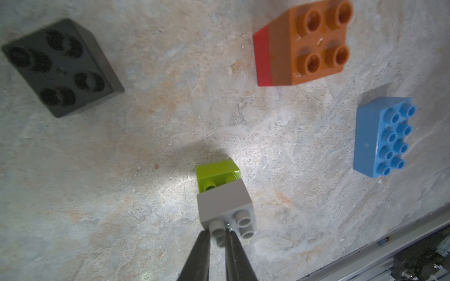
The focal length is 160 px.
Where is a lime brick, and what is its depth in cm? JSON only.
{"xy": [216, 171], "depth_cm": 11.1}
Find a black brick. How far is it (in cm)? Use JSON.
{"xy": [63, 68], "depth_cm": 7.1}
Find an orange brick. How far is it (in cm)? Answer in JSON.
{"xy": [316, 41], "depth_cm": 7.4}
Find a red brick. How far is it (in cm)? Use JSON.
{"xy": [261, 55], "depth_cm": 9.7}
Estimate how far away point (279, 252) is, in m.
0.178
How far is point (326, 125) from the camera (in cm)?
13.6
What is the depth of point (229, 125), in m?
0.116
